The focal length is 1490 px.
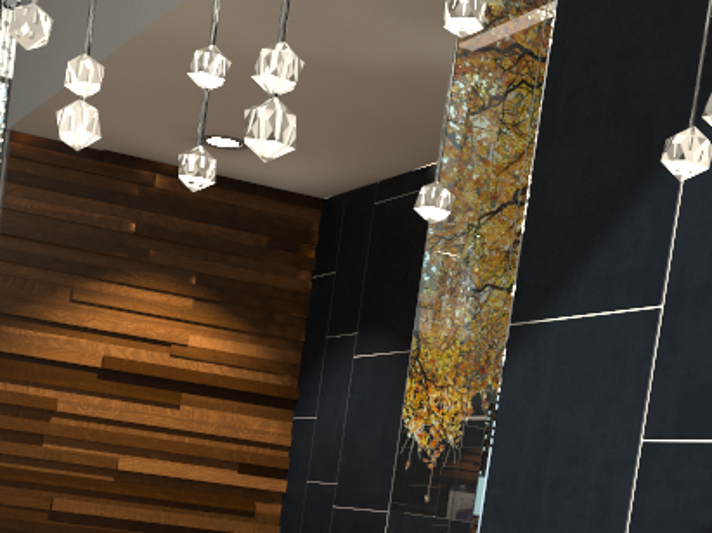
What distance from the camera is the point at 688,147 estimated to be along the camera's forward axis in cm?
119

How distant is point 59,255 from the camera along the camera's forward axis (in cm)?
573

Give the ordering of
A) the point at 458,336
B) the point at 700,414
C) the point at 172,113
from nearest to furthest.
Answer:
the point at 700,414 → the point at 458,336 → the point at 172,113

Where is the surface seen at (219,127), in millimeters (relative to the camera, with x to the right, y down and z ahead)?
(-468, -453, 5335)

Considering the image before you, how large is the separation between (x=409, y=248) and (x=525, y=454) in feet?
10.6

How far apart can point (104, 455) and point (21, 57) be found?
1.45 m

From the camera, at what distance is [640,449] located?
2.10m

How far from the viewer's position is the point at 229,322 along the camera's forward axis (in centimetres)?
601

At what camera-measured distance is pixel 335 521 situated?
5613 millimetres

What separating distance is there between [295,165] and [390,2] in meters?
1.79

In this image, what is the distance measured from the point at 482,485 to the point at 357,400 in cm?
325

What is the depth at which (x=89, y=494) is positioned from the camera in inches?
224

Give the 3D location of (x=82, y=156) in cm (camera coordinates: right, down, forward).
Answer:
(-102, -40, 581)

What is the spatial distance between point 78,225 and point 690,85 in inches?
153

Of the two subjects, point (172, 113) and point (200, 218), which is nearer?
point (172, 113)

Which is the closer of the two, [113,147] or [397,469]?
[397,469]

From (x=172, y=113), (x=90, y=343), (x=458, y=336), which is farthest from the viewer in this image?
(x=90, y=343)

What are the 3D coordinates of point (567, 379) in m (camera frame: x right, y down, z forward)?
(0.31, 0.17, 2.28)

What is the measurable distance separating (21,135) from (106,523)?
1.46 meters

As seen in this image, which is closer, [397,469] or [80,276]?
[397,469]

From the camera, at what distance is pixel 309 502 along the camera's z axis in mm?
5839

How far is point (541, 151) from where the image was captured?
8.13ft

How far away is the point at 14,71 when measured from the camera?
5709mm
